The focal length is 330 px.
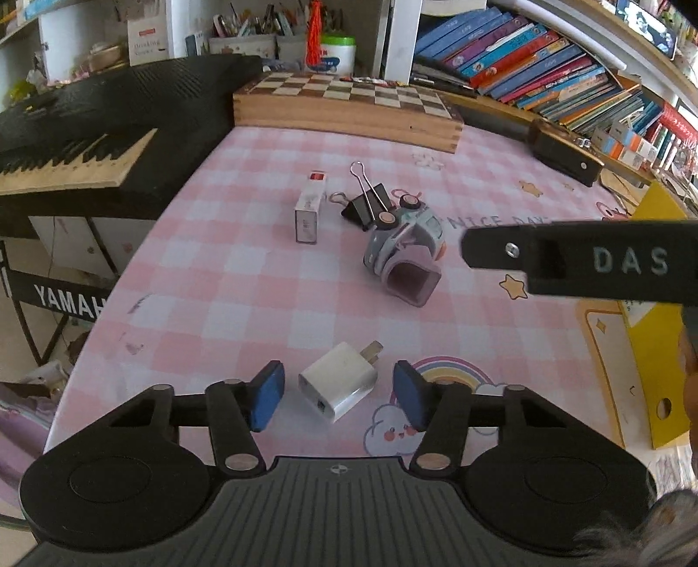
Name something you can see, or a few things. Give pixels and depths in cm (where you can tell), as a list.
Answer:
- pink checked tablecloth (244, 279): 21.3 cm
- grey toy car (404, 257): 18.9 cm
- white square plug-in charger (338, 386): 14.4 cm
- yellow cardboard box (655, 332)

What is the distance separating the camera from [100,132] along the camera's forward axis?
329mm

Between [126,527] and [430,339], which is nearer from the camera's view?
[126,527]

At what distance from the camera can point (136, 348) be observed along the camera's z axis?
0.171 m

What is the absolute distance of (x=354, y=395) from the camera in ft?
0.482

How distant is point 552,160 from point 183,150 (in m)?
0.519

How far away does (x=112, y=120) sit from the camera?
0.333m

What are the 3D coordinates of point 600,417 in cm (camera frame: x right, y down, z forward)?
(18.7, 9.0, 16.2)

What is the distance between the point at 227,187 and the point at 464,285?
22.3 centimetres

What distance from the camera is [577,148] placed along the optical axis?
0.372 m

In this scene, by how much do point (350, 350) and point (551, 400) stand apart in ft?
0.465

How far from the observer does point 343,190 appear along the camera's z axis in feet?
0.952

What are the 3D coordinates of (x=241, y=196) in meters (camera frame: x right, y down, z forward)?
(-0.085, -0.084, 0.274)

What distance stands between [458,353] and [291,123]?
0.329 m

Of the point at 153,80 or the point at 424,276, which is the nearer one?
the point at 424,276

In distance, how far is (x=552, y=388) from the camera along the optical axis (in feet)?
0.581

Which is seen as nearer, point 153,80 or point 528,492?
point 528,492

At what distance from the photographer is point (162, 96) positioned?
13.90 inches
